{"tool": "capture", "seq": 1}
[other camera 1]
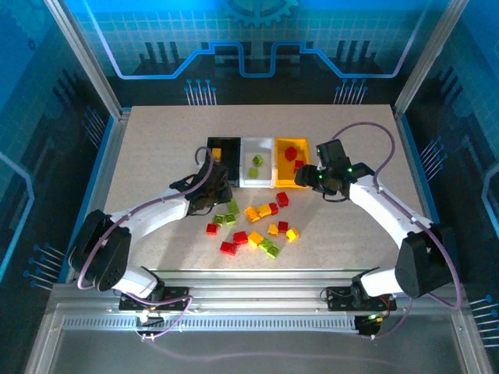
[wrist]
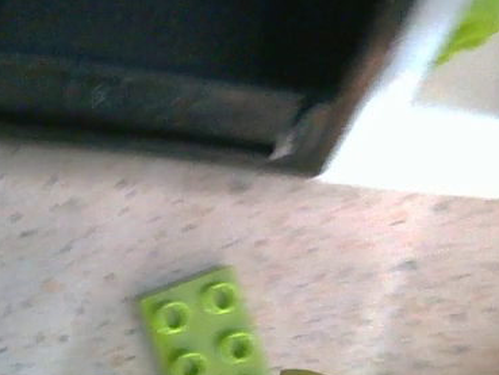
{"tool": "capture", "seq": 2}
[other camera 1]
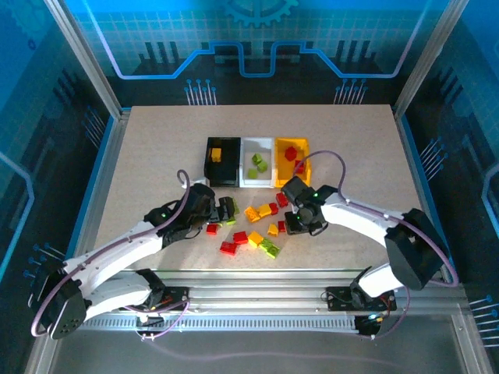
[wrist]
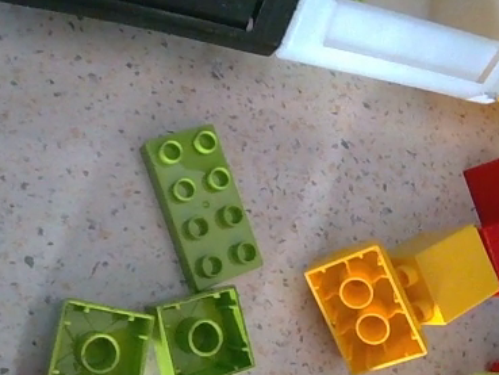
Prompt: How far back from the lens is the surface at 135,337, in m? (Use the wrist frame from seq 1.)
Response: Roughly 0.162 meters.

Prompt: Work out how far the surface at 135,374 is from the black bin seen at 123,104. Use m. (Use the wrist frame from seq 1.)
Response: Roughly 0.085 meters.

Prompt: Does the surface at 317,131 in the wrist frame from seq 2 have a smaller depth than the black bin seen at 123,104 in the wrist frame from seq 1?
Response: No.

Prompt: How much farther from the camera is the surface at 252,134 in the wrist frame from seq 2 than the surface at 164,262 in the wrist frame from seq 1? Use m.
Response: 0.073 meters.

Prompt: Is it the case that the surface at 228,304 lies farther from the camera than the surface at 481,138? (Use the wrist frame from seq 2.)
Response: No.

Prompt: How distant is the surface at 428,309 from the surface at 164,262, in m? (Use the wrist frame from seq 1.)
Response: Roughly 0.102 meters.

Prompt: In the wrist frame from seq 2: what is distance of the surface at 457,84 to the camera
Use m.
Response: Roughly 0.259 meters.

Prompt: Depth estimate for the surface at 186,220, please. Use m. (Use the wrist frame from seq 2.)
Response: Roughly 0.209 meters.

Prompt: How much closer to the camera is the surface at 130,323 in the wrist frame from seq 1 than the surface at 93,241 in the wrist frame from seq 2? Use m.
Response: 0.038 meters.

